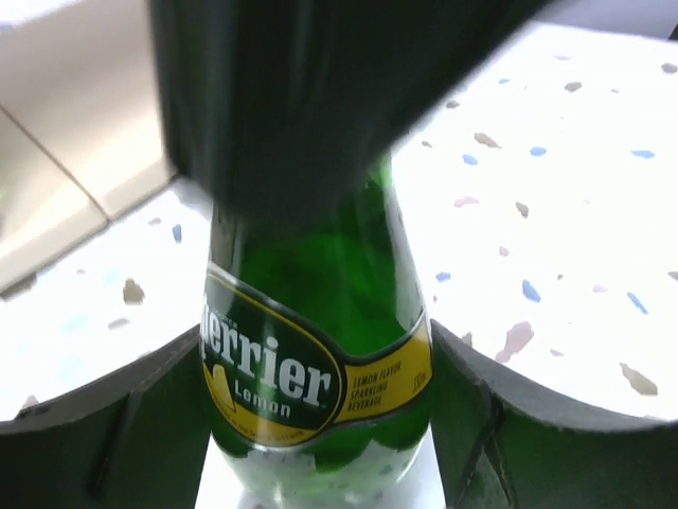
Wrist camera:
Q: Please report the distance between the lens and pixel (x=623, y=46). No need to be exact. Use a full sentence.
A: The camera sees pixel (x=623, y=46) at a depth of 376 millimeters.
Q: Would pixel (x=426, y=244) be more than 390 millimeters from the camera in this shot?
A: Nope
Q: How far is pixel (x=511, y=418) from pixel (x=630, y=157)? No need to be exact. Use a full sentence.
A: A straight line from pixel (x=511, y=418) to pixel (x=630, y=157) would be 303 millimeters long.
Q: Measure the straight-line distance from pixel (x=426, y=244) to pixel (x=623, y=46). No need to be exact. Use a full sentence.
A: Taking depth into account, pixel (x=426, y=244) and pixel (x=623, y=46) are 303 millimeters apart.
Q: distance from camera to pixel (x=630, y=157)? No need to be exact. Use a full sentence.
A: From the viewpoint of this photo, pixel (x=630, y=157) is 294 millimeters away.
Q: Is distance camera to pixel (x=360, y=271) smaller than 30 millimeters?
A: Nope
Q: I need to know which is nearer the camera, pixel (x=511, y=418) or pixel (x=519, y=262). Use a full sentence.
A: Of pixel (x=511, y=418) and pixel (x=519, y=262), the one in front from the camera's view is pixel (x=511, y=418).
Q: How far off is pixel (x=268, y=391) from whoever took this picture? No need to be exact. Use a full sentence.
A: The camera depth at pixel (x=268, y=391) is 90 millimeters.
